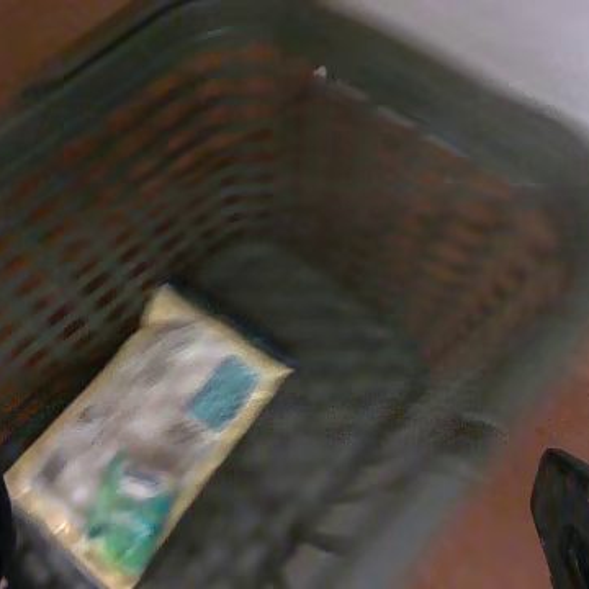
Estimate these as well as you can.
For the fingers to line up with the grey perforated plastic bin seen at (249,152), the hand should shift 20 mm to the left.
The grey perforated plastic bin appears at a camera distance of 413 mm.
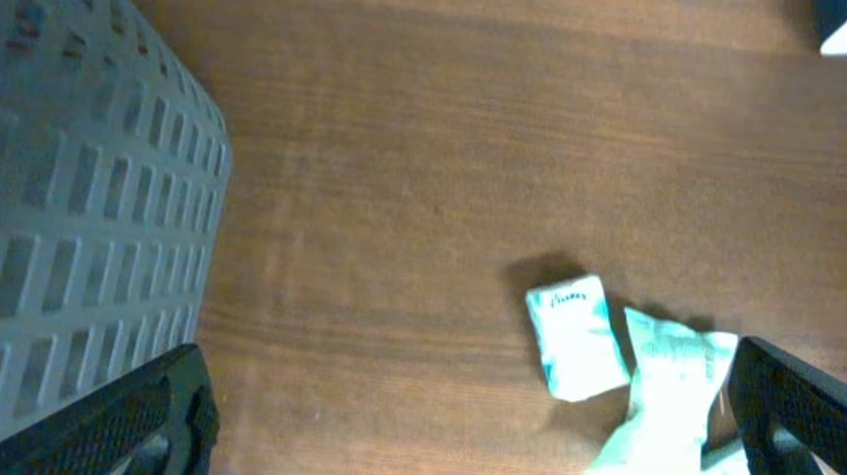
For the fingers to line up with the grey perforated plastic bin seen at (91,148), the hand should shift 156 mm to the left.
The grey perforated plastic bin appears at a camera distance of 213 mm.
